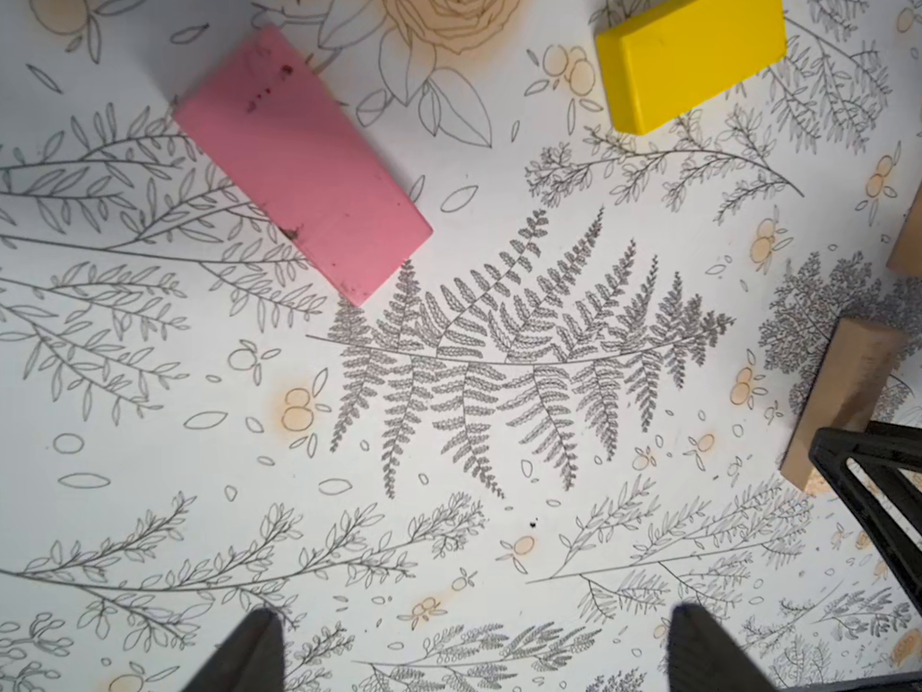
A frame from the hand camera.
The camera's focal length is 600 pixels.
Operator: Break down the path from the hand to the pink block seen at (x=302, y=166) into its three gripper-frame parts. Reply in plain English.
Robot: For the tool tip to get to the pink block seen at (x=302, y=166), move it 3.8 cm left, 4.9 cm up and 7.5 cm forward.
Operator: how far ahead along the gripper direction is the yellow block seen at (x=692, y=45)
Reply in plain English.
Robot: Along the tool axis, the yellow block seen at (x=692, y=45) sits beyond the tool tip by 12.3 cm.
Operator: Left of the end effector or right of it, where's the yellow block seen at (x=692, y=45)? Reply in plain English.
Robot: With respect to the fingers, the yellow block seen at (x=692, y=45) is located on the right.
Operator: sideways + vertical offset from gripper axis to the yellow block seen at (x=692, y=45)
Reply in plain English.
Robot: In the gripper frame, pointing the fingers straight at the yellow block seen at (x=692, y=45) calls for a shift of 6.5 cm right and 6.8 cm up.
